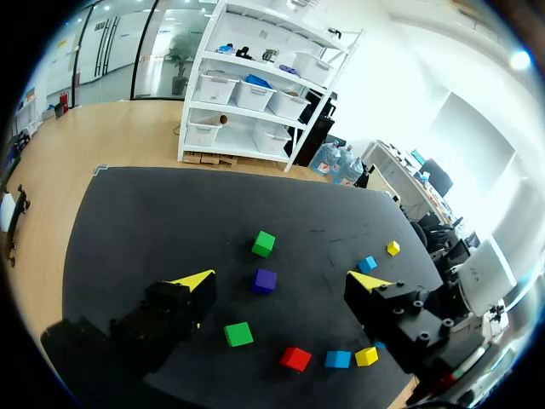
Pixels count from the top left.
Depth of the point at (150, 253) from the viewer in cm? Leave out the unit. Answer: 22.4
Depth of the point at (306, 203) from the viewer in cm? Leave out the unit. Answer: 47.1
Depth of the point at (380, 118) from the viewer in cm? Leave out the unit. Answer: 234.4
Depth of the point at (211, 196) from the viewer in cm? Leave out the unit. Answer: 35.6
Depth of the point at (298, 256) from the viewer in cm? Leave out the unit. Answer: 34.6
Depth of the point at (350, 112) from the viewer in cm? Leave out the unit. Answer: 221.4
